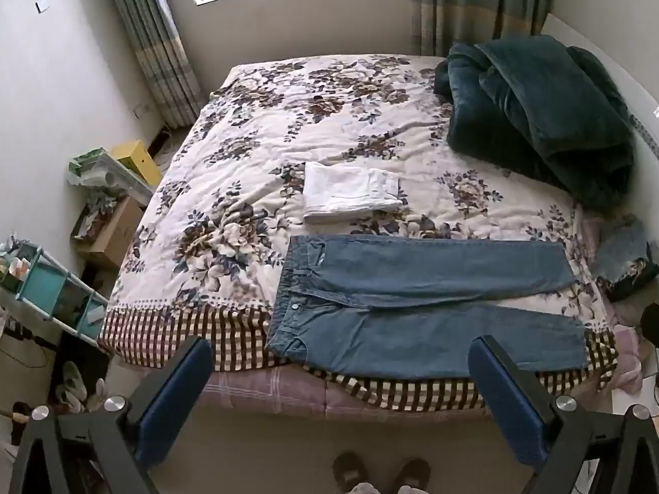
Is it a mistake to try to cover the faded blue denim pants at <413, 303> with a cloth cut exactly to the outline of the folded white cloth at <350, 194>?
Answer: yes
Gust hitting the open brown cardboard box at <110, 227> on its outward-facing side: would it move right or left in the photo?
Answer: right
